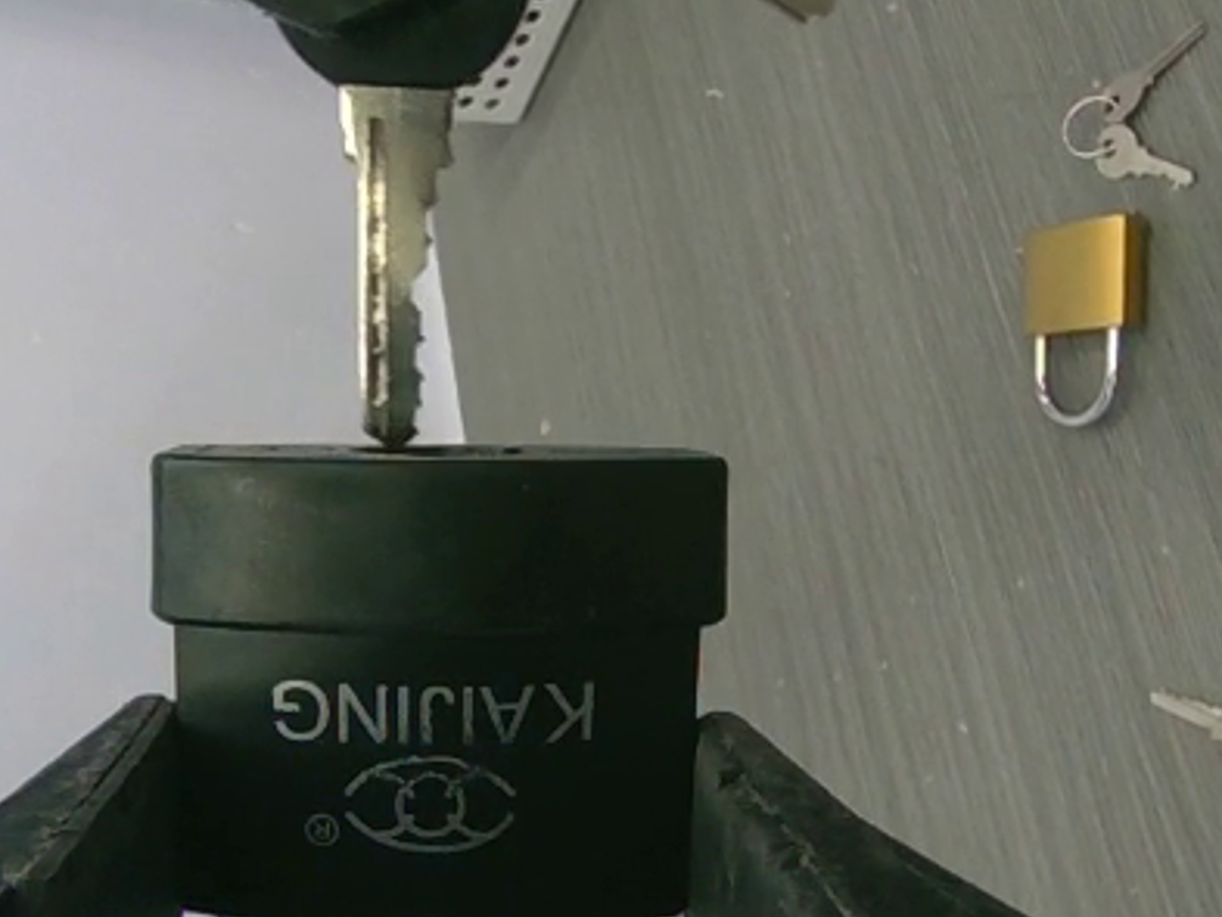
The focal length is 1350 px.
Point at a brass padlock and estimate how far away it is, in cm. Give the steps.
Location: (1086, 259)
Edge pixels: (1085, 222), (1085, 424)
Apparent size = 424 − 222 = 202 px
True size ≈ 5.7 cm
Depth = focal length × true size / apparent size = 1350 × 5.7 / 202 = 38.1 cm
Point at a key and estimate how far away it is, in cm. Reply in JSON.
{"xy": [390, 119], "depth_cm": 13.2}
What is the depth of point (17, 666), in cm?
72.3
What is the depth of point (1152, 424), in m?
0.371
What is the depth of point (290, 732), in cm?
13.0
